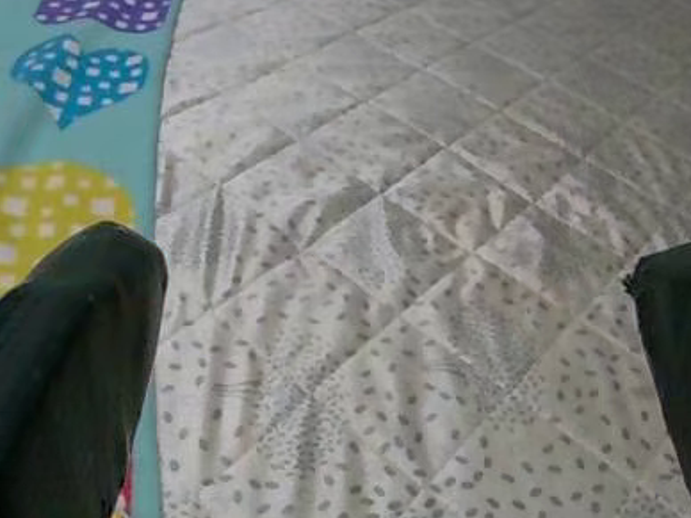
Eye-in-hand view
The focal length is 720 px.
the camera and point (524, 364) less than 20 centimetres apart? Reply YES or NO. NO
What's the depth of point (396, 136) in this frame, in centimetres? 68.0 centimetres
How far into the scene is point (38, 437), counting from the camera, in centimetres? 6.2 centimetres
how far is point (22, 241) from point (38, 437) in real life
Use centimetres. 50.0 centimetres
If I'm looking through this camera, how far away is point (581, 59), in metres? 0.836 metres
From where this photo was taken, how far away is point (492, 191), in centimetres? 64.8 centimetres
